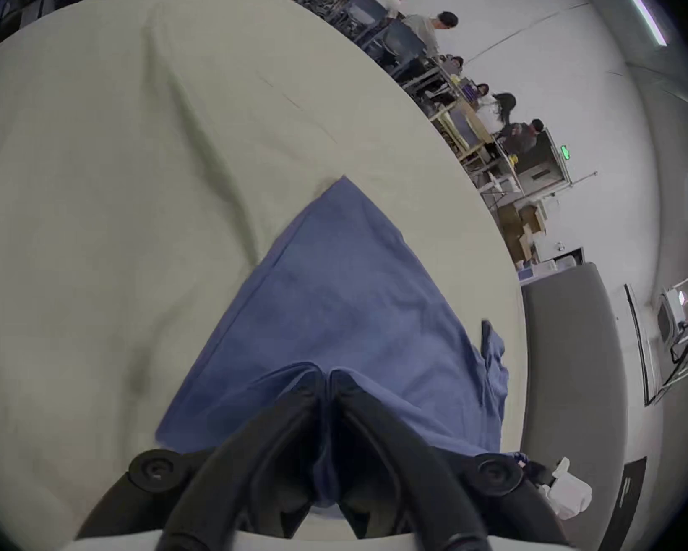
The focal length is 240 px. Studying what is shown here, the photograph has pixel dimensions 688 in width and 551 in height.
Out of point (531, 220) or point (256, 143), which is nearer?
point (256, 143)

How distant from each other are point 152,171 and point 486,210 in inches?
47.07

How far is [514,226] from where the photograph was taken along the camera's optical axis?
14.921 feet

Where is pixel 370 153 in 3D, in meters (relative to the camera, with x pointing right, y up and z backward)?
(0.047, 0.207, -0.372)

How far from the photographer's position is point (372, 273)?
0.273 m

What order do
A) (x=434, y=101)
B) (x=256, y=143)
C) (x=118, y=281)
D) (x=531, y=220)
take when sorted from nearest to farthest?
1. (x=118, y=281)
2. (x=256, y=143)
3. (x=434, y=101)
4. (x=531, y=220)

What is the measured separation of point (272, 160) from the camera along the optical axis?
228mm

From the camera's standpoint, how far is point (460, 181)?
0.785 metres

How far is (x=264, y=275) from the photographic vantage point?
7.37 inches

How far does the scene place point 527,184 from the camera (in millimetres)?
4903

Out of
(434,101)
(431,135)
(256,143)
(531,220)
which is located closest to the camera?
(256,143)

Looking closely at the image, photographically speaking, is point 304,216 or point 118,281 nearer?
point 118,281

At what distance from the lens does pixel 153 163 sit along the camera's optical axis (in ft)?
0.466

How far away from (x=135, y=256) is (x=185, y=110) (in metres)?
0.165

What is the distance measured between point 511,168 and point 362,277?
3028mm

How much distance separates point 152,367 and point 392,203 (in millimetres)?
361

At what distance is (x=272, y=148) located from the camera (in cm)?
23.3

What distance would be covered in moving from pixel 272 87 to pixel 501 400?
78.7cm

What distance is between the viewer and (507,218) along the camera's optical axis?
188.90 inches

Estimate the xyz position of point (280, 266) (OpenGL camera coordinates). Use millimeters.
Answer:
(-55, 8, -199)

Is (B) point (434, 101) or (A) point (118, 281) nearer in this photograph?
(A) point (118, 281)

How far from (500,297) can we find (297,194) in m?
0.747

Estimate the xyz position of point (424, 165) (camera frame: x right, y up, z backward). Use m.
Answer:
(0.205, 0.274, -0.541)
